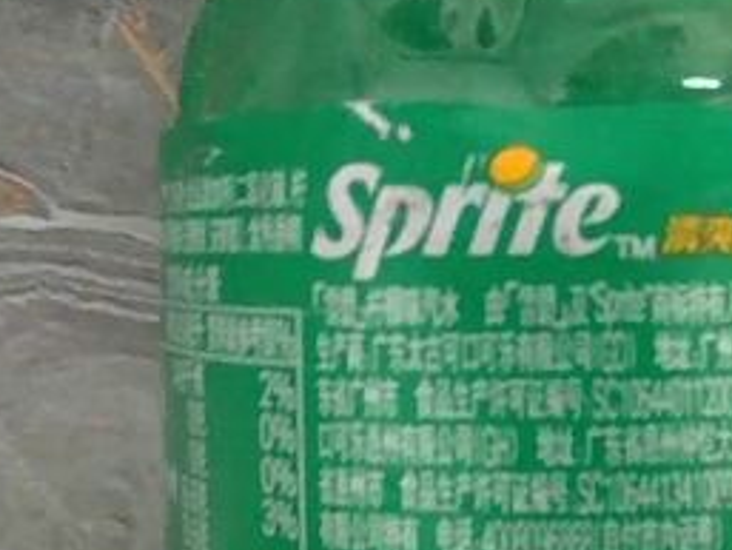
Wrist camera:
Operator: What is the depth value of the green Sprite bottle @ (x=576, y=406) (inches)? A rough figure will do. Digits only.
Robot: 2
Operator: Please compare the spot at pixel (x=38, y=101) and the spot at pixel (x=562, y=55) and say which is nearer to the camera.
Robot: spot at pixel (x=562, y=55)
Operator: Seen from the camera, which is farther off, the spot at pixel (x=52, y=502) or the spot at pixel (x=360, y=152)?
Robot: spot at pixel (x=52, y=502)
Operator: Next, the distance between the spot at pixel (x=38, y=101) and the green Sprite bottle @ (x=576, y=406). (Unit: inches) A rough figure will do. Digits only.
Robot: 3
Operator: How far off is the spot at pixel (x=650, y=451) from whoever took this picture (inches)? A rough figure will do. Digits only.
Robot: 2
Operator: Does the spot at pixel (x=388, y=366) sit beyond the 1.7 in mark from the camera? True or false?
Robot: true
